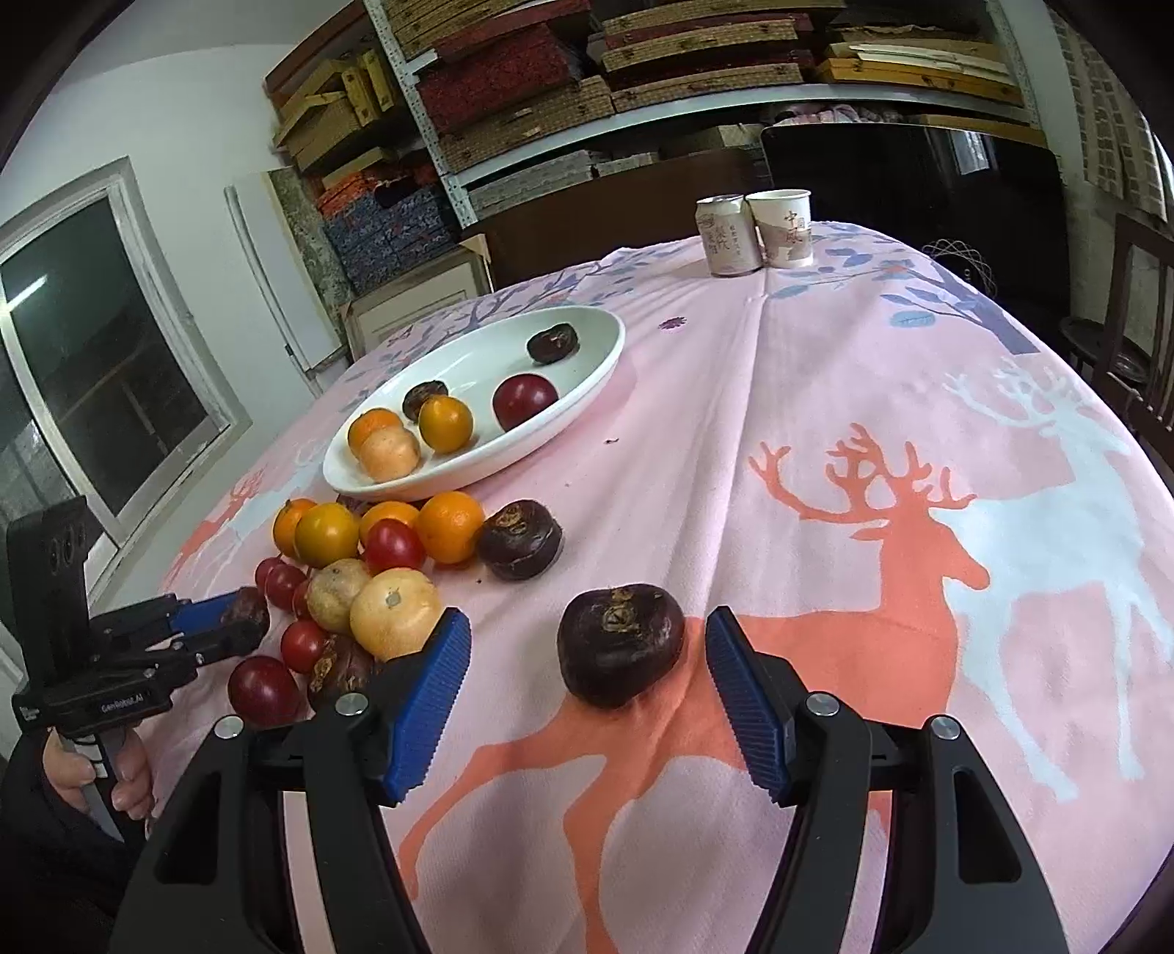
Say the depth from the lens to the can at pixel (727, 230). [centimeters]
That's 40.7 cm.

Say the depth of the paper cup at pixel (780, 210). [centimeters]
That's 36.6 cm.

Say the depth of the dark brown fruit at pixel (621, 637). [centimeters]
That's 14.0 cm.

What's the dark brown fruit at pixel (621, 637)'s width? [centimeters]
Best guess: 4.2 cm.

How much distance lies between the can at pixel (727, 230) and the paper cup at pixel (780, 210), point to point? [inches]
It comes to 2.5 in.

